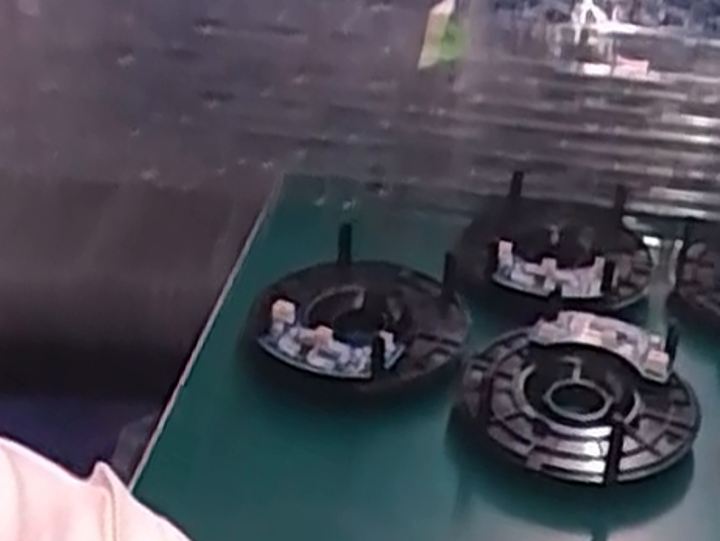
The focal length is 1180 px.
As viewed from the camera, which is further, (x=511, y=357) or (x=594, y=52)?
(x=594, y=52)

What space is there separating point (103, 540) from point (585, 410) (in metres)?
0.273

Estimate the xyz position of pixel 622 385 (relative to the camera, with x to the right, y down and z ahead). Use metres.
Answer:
(0.115, 0.051, 0.512)

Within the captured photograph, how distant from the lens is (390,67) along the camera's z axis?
25.21 inches

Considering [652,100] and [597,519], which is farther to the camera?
[652,100]

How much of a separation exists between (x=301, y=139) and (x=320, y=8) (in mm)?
75

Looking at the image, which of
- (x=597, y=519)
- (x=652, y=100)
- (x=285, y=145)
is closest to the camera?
(x=597, y=519)

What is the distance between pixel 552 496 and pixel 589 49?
263 mm

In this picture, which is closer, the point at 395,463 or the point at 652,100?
the point at 395,463

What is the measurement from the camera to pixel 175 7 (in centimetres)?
65.9

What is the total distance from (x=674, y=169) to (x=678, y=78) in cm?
5.1

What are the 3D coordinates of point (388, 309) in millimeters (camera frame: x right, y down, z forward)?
(14, 18, 562)

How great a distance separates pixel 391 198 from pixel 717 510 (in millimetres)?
268

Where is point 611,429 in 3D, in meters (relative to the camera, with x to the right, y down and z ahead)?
(0.102, 0.064, 0.473)

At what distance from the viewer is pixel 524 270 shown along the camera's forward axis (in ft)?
1.877

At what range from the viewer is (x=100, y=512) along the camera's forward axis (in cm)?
30.2

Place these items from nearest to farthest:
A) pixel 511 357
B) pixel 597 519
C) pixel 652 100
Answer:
pixel 597 519 → pixel 511 357 → pixel 652 100

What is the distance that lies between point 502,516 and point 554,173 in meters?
0.224

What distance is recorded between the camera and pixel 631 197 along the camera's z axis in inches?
25.03

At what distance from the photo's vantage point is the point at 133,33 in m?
0.688

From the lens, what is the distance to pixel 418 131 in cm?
65.3

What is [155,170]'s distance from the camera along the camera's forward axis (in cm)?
73.0

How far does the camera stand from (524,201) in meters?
0.641
